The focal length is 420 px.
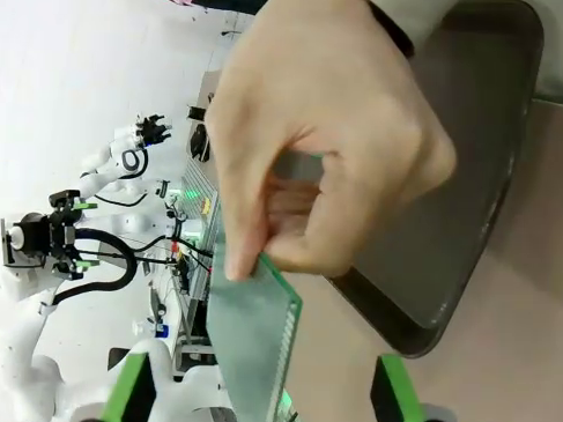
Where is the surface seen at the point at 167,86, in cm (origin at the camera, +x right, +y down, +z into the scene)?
(-86.4, -97.2, 300.5)

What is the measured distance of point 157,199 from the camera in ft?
8.695

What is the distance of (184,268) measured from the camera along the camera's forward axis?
215.9 centimetres

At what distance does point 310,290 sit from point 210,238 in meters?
1.289

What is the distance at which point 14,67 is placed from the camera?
252.9cm

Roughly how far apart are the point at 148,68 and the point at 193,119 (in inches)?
37.03

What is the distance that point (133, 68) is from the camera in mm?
2868

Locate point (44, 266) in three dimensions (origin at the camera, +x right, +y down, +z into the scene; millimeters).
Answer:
(-427, 94, 657)

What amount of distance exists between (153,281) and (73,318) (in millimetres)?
1127

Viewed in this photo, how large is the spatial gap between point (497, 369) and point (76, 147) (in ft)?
10.445

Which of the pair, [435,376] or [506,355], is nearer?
[506,355]

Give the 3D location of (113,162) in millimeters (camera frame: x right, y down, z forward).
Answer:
(-872, -266, 2038)

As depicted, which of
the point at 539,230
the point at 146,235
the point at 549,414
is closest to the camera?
the point at 549,414

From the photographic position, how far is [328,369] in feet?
2.089

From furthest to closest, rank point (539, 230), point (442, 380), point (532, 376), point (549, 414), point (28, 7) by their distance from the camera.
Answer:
point (28, 7) → point (442, 380) → point (539, 230) → point (532, 376) → point (549, 414)

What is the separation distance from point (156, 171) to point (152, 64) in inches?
33.53

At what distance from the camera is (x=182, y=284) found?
217.4 cm

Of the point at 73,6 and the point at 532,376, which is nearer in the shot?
the point at 532,376

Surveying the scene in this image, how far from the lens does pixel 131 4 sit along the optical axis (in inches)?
106.07

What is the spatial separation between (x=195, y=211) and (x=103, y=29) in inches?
65.67

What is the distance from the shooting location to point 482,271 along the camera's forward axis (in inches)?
16.30

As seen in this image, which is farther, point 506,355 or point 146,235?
point 146,235

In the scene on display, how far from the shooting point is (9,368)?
0.760 meters
